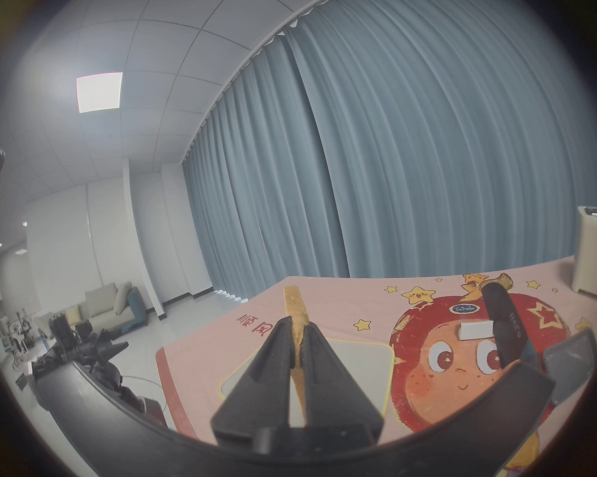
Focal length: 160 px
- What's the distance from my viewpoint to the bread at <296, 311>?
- About 9.4 centimeters
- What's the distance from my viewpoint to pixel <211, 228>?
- About 241.1 centimeters
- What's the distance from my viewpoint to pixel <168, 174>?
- About 264.8 centimeters
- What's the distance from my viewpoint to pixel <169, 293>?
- About 263.3 centimeters
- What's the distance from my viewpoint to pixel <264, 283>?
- About 180.0 centimeters
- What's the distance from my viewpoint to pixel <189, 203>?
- About 291.3 centimeters
